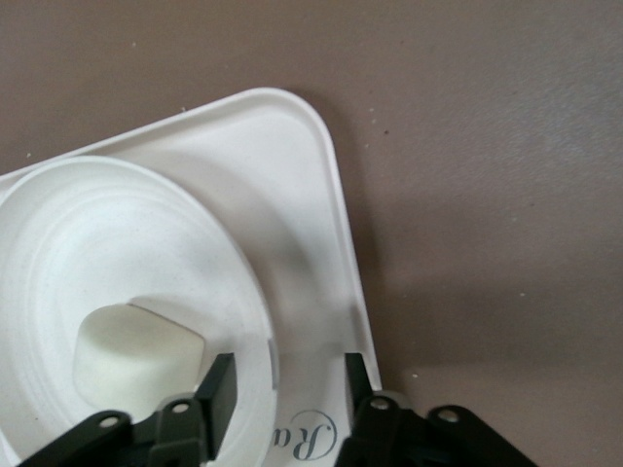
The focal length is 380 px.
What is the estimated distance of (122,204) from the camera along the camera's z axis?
204mm

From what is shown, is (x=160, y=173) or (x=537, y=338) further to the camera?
(x=160, y=173)

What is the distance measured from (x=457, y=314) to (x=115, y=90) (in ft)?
0.697

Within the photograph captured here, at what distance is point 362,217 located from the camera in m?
0.174

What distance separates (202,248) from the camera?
7.77 inches

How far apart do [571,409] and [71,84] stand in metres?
0.301

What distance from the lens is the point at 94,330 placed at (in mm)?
177

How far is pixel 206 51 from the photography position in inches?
7.42

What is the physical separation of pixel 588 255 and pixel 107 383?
0.211 meters

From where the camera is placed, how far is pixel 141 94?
7.97 inches

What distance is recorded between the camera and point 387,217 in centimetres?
17.1

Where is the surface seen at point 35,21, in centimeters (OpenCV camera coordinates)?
(-16.2, -12.4, 21.8)

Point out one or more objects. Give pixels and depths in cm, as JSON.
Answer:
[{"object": "bun", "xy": [137, 355], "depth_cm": 17.1}, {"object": "tray", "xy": [293, 195], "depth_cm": 17.9}]

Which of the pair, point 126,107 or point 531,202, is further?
point 126,107

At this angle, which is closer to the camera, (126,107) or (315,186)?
(315,186)

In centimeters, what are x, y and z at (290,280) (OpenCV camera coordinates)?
(-1.1, 2.2, 18.5)

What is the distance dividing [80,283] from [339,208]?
0.165m

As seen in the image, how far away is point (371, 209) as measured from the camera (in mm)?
173
